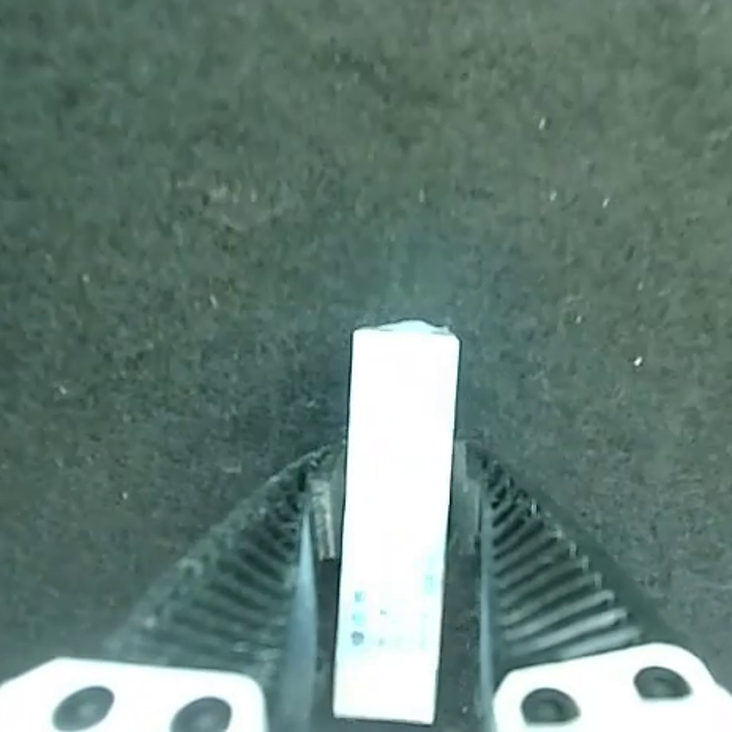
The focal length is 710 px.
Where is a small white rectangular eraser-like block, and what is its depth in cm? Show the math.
Position in the image: (399, 511)
Opposite edges: (343, 518), (447, 524)
Apparent span = √((447 − 343)² + (524 − 518)²) = 104 px
True span ≈ 1.7 cm
Depth = focal length × true span ÷ apparent span = 710 × 1.7 ÷ 104 = 11.6 cm
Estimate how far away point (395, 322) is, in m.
0.129
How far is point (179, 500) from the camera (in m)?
0.139
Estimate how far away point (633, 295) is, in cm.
12.6
